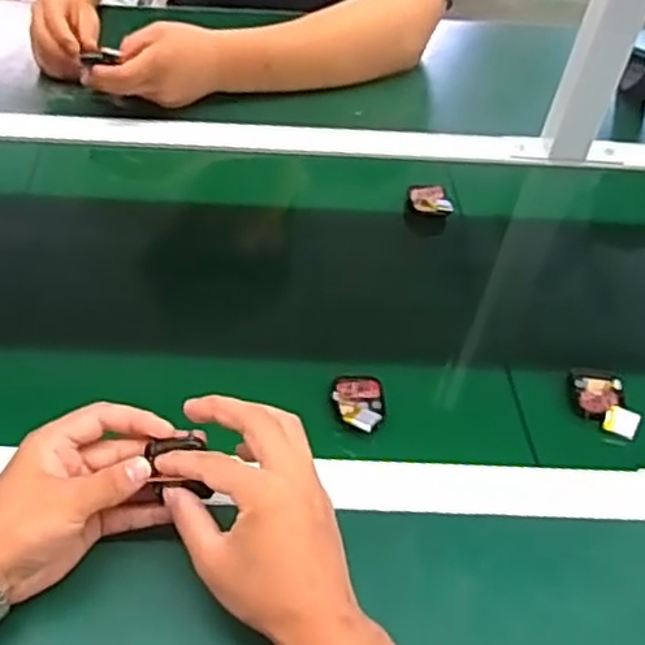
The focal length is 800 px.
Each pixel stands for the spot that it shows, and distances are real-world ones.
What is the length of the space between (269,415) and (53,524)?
0.132 metres

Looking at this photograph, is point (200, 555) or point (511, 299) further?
point (511, 299)

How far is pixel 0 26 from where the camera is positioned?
104.0cm

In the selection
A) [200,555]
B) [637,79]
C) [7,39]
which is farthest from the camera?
[7,39]

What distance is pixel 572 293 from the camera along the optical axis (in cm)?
119.1

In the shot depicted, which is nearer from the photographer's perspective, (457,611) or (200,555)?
(200,555)

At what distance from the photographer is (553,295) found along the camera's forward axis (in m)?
1.209

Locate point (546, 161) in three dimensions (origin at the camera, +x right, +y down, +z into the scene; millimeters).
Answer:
(221, -157, 865)

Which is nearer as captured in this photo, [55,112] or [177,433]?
[177,433]

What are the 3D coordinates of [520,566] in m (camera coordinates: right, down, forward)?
(0.120, 0.149, 0.494)

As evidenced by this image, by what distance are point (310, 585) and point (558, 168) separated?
619 millimetres

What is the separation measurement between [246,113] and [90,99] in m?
0.168

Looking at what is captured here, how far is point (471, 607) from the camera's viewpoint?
0.482 meters

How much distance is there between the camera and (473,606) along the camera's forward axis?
0.483 metres

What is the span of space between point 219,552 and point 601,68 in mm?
607

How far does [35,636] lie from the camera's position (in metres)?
0.417

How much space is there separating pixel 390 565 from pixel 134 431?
0.602ft

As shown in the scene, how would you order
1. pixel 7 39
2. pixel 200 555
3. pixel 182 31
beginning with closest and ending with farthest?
pixel 200 555 → pixel 182 31 → pixel 7 39

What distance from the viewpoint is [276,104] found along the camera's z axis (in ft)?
2.939

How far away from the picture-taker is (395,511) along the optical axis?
0.522m

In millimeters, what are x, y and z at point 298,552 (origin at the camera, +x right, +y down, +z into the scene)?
(-12, 118, 403)

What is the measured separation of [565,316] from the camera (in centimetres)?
120.5

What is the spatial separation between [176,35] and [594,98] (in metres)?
0.405
